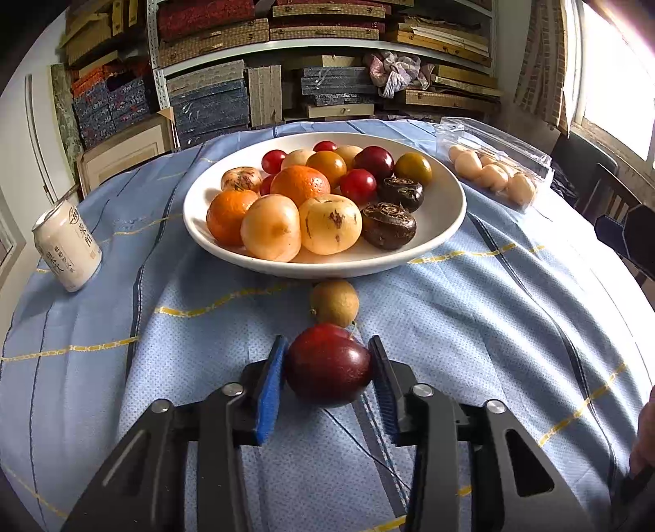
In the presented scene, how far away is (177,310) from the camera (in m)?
0.153

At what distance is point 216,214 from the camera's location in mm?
161

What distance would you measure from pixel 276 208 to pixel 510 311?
0.580 ft

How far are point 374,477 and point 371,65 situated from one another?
147.6cm

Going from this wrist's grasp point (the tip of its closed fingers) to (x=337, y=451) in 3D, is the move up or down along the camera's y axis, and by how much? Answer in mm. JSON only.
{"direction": "down", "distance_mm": 49}

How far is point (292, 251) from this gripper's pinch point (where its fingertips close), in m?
0.058

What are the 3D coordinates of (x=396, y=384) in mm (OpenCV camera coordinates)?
(24, 37, 81)

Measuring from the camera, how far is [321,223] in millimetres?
148

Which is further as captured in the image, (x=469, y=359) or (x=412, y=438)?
(x=469, y=359)

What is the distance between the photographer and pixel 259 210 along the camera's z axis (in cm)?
13.9

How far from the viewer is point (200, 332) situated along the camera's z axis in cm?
14.5

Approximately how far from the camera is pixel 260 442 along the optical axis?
0.207 feet

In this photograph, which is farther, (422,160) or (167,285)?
(422,160)

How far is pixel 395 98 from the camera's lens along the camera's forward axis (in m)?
1.032

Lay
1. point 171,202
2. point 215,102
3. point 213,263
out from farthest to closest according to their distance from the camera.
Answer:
point 215,102 → point 171,202 → point 213,263

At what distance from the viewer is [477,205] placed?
236mm

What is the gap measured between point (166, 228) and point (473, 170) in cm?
38.4

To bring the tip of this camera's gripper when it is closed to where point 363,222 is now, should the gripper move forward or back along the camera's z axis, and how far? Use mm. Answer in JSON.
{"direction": "forward", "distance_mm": 43}

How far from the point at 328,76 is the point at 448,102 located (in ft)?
2.163

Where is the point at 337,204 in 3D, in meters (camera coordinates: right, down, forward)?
(0.006, -0.046, 0.151)

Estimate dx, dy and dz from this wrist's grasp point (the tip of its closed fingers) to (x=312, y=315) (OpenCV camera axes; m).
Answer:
(-0.009, -0.012, 0.022)

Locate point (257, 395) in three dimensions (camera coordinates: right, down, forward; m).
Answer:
(-0.024, 0.039, 0.075)

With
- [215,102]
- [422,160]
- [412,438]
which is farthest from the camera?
[215,102]

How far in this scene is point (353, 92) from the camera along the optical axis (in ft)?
3.382

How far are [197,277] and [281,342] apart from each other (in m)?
0.107

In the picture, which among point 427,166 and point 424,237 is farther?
point 427,166

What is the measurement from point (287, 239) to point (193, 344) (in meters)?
0.090
